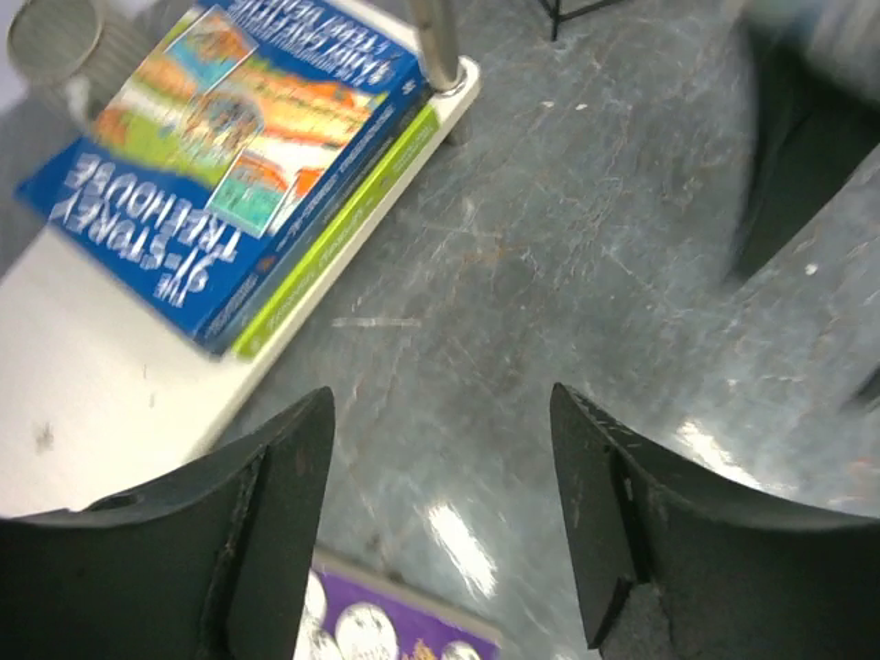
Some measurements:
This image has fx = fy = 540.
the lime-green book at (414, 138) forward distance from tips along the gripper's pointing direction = 229 millimeters.
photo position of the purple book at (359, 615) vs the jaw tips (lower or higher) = Lower.
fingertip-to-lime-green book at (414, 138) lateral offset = Left: 19 millimeters.
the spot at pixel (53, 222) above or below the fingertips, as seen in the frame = Above.
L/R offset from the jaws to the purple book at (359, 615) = Left: 54 millimeters.
